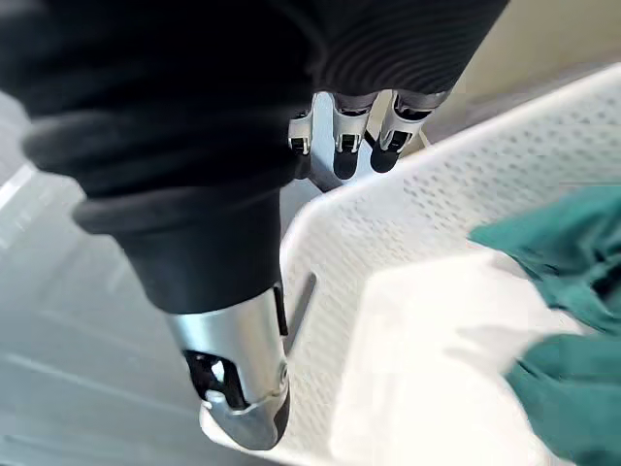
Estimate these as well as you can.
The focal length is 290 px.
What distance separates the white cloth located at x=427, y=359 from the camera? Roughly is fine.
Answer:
The depth is 27 centimeters.
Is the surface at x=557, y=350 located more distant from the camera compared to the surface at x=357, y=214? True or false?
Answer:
false
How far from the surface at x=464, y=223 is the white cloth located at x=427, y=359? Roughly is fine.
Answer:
About 13 centimeters, straight-line.
